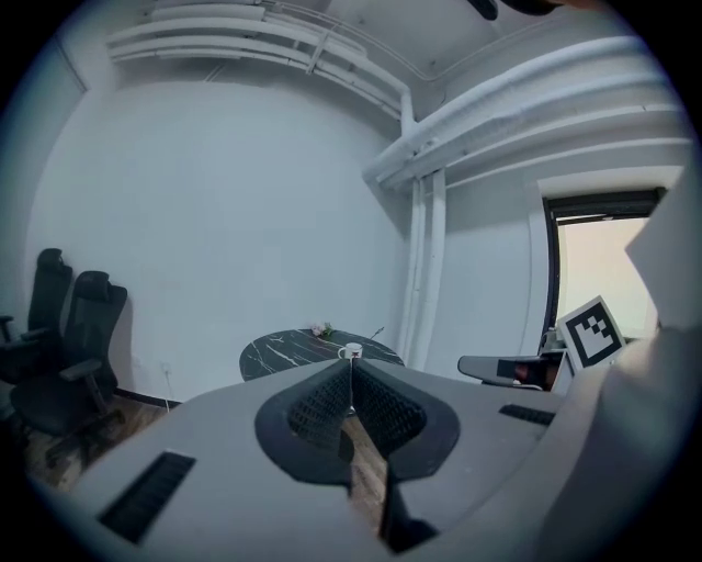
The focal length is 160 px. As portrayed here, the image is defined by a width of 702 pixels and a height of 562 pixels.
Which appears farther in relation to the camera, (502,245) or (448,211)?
(448,211)

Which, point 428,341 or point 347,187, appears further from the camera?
point 347,187

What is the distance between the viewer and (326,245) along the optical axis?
1250 millimetres

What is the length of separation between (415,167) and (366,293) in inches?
44.26

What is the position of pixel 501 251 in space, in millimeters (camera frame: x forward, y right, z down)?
(859, 984, -180)

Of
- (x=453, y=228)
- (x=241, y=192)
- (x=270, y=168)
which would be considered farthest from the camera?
(x=453, y=228)

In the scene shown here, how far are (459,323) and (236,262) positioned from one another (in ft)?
5.254

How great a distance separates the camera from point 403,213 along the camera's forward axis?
5.368 ft

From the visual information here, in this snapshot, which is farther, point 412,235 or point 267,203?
point 412,235

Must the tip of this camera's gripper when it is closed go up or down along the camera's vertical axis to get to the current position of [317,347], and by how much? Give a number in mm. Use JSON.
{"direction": "down", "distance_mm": 342}

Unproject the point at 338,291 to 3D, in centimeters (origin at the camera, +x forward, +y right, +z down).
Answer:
(131.1, -10.3, 9.6)

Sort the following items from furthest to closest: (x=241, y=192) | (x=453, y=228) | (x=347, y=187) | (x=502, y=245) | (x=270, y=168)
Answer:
(x=347, y=187), (x=453, y=228), (x=270, y=168), (x=241, y=192), (x=502, y=245)

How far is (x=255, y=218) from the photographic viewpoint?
999mm

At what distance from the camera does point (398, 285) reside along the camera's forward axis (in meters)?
1.598

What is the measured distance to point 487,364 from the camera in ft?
0.498

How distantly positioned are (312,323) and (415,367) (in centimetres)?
82.4

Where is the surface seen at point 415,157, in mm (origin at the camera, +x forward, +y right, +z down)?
(1084, 501, -958)

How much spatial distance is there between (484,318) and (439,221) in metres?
0.741

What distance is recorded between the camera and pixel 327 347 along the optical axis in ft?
3.030

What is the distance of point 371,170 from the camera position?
4.248 feet

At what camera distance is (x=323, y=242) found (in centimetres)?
123.9

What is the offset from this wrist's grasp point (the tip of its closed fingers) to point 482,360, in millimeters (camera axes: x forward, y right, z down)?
(52, 154, 48)

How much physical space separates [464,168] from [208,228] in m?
1.964

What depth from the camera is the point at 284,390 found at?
0.212ft

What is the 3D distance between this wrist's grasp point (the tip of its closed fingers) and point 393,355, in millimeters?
901

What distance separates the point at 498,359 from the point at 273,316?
1.189m

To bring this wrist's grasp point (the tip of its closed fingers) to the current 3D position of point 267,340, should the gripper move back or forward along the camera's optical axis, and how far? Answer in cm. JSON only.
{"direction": "forward", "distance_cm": 77.7}
